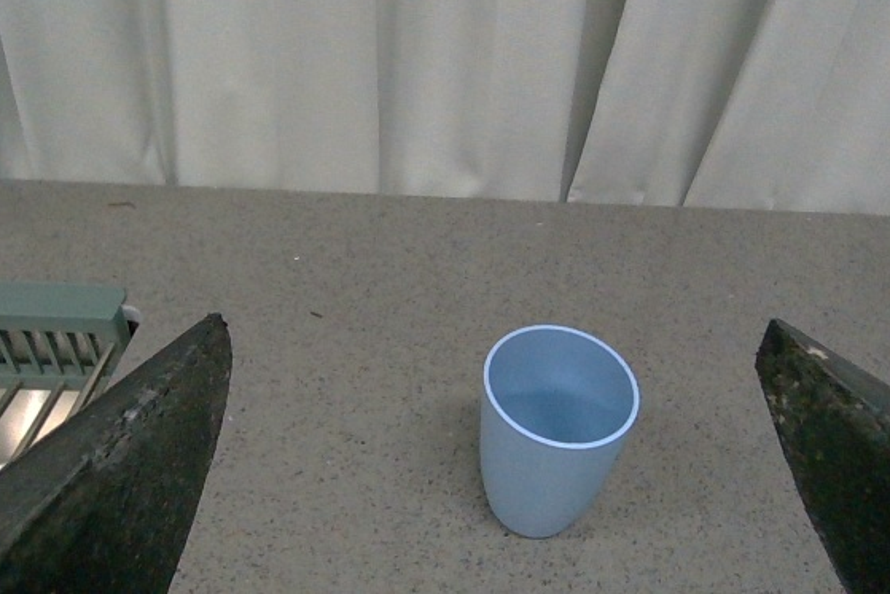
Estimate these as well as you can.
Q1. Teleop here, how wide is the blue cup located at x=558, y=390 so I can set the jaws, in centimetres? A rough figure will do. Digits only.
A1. 7

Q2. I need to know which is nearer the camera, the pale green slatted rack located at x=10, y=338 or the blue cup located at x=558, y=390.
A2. blue cup

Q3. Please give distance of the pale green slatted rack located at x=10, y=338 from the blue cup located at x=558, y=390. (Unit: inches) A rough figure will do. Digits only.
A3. 17

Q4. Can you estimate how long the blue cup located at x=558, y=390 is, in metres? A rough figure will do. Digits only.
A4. 0.11

